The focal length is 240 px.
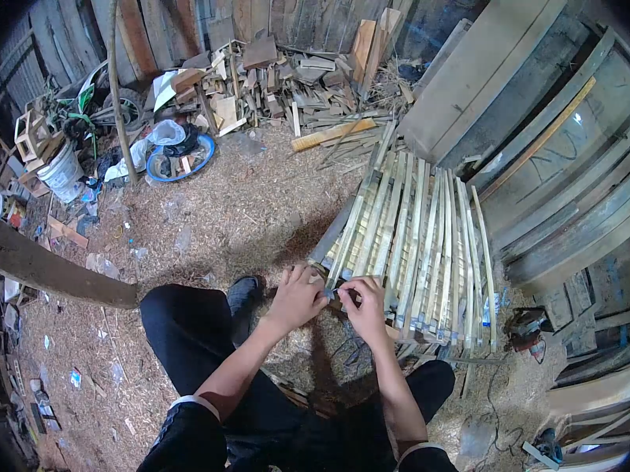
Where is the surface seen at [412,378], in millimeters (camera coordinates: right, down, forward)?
(294, 432, 604)

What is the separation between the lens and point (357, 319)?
0.434 meters

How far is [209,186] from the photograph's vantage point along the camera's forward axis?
1.080m

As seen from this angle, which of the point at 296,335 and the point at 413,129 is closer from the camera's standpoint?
the point at 296,335

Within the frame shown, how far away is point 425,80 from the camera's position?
1.129 metres

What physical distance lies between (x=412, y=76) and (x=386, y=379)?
1.575 meters

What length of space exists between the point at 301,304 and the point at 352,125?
3.558 ft

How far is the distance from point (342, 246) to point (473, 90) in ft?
3.319

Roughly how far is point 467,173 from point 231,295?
1.164 m

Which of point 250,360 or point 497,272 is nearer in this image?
point 250,360

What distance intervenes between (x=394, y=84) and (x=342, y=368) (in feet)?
5.163

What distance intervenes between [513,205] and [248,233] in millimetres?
1188

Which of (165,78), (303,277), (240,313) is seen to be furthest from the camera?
(165,78)

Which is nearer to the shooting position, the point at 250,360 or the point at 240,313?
the point at 250,360

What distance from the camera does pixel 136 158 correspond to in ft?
3.471

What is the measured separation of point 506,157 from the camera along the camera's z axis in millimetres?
804

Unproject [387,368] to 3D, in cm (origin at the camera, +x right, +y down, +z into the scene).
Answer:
(13.0, 23.7, 37.6)

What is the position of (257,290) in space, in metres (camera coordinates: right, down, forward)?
(-0.200, 0.191, 0.822)

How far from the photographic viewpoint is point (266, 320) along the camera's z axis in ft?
1.301

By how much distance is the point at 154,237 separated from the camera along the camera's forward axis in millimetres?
924

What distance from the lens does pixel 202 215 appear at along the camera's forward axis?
0.995 m

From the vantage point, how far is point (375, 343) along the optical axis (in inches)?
15.68

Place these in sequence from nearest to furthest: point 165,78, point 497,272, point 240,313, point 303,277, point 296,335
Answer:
point 303,277 < point 240,313 < point 296,335 < point 497,272 < point 165,78
